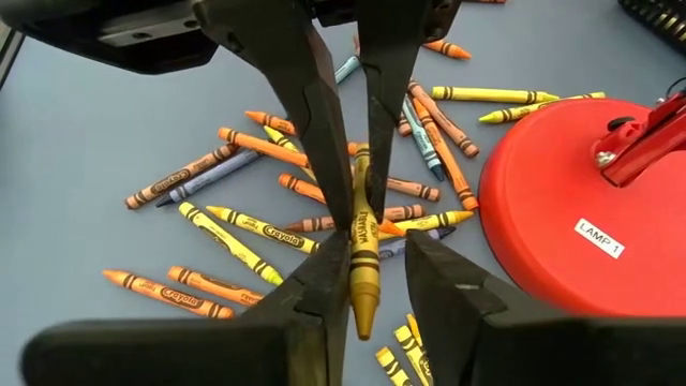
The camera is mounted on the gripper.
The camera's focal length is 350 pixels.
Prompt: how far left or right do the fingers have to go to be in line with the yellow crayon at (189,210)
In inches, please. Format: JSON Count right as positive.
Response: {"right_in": -4.5}

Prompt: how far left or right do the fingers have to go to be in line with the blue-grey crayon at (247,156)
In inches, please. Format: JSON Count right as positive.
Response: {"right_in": -3.1}

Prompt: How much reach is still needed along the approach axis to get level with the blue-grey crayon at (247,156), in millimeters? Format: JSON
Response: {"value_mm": 145}

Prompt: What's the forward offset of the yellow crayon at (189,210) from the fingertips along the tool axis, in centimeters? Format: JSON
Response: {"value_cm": 12.0}

